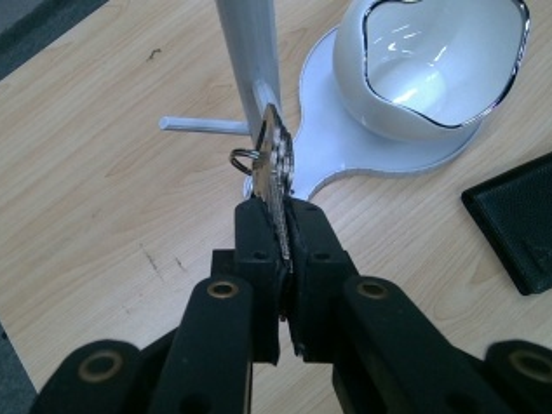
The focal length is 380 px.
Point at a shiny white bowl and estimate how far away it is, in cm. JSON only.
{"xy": [430, 53], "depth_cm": 33.8}
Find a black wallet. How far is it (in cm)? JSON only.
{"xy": [537, 206], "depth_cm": 30.0}
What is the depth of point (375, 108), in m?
0.273
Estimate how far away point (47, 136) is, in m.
0.398
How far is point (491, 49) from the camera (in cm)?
29.5
